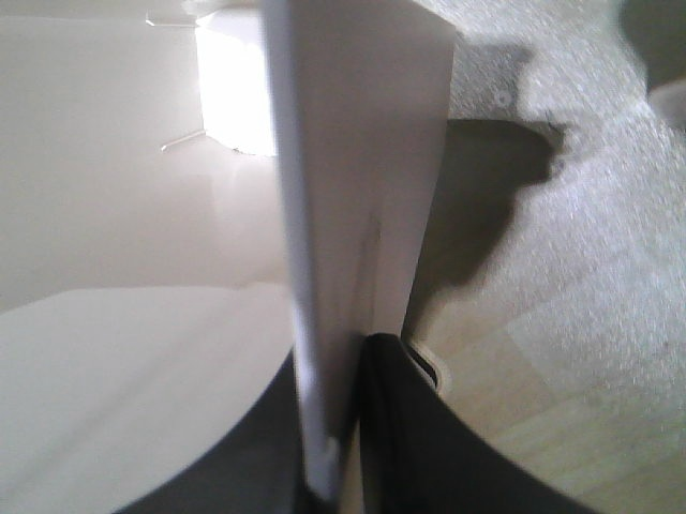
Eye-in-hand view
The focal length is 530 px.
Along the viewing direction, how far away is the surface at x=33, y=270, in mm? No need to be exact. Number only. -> 313
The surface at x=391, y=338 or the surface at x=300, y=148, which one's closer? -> surface at x=300, y=148
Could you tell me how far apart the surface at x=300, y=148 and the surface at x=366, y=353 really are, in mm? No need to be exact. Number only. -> 43
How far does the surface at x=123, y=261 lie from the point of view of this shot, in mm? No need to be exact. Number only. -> 368
